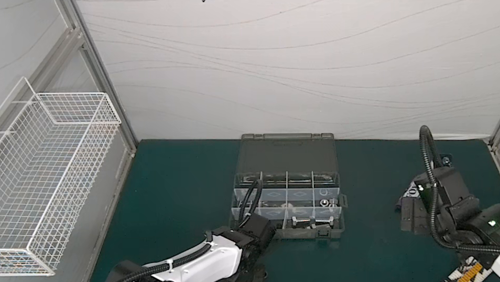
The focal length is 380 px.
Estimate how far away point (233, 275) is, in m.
0.648
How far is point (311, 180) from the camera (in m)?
1.080
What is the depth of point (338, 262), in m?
1.027
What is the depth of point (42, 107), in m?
0.795
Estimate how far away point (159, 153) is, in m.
1.228
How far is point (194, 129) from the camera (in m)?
1.243
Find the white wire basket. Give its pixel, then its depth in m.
(12, 207), 0.695 m
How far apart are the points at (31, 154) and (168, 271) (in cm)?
47.4
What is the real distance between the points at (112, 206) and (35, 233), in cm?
61.0
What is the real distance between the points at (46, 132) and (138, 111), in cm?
38.8
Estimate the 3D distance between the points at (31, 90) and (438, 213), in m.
0.804
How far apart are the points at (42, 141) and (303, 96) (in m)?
0.663
